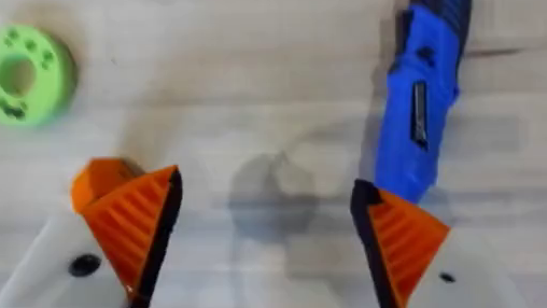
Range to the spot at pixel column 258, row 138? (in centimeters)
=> approximately 34.8 cm
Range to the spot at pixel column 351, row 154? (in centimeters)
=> approximately 34.2 cm
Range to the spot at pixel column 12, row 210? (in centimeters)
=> approximately 36.9 cm
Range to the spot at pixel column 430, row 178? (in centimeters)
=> approximately 29.9 cm
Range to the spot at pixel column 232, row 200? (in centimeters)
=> approximately 35.0 cm
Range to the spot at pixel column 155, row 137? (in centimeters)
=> approximately 35.6 cm
